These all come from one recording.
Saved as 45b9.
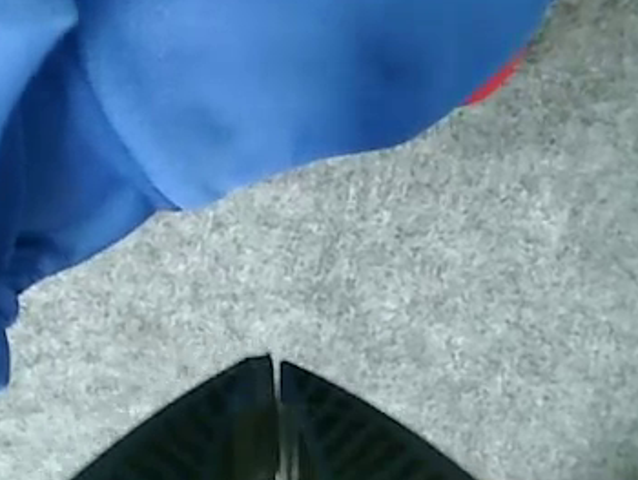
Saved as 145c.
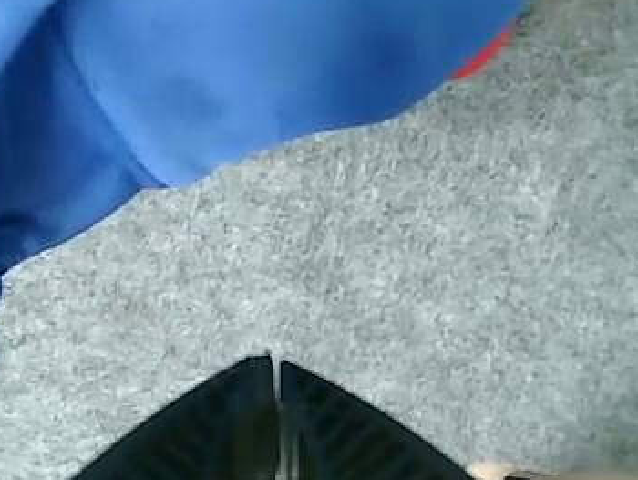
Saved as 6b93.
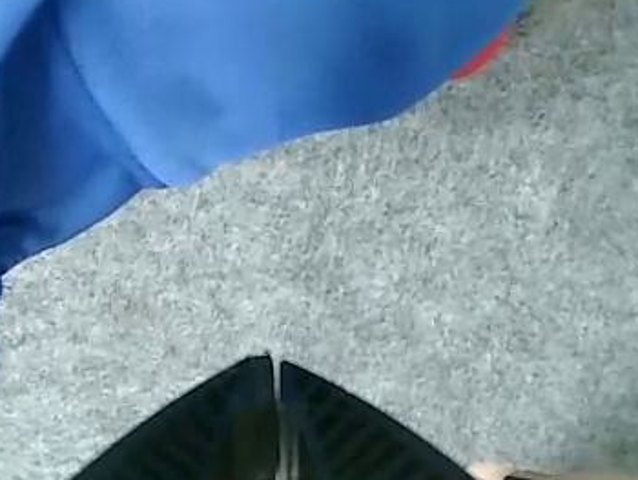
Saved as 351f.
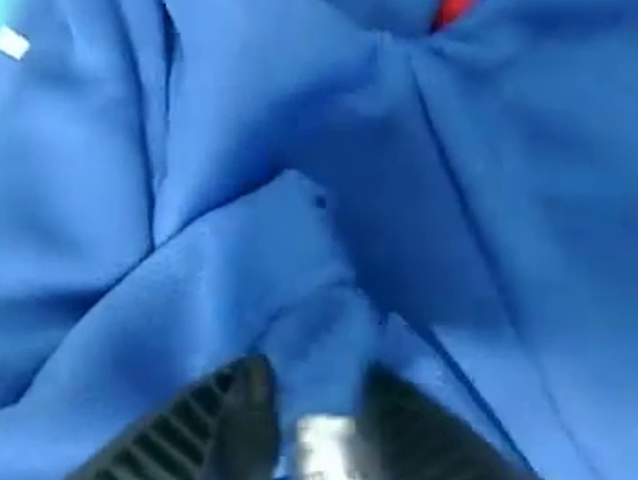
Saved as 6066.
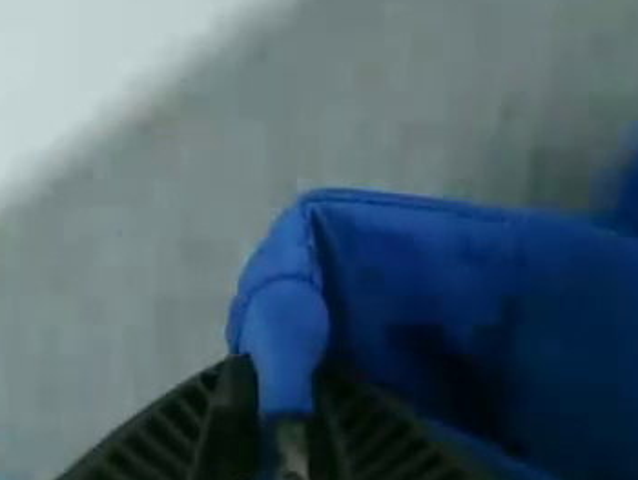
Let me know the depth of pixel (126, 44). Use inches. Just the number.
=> 16.9
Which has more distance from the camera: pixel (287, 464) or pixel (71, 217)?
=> pixel (71, 217)
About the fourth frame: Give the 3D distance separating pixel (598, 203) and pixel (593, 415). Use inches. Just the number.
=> 1.3
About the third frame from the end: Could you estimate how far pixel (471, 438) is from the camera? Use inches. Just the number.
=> 8.7
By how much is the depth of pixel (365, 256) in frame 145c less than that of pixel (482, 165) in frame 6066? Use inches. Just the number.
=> 5.6
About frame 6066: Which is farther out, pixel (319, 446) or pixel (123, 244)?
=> pixel (123, 244)
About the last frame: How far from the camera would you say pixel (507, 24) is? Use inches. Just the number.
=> 14.8
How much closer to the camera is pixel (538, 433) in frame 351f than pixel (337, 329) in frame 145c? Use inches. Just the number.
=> 3.2
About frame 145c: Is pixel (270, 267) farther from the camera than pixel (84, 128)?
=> Yes
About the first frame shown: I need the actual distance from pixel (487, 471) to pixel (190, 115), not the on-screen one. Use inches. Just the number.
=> 5.4
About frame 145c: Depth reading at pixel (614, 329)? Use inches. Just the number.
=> 8.4
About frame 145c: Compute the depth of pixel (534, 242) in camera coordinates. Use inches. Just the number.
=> 8.0
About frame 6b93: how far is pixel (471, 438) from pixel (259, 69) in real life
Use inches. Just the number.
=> 5.1
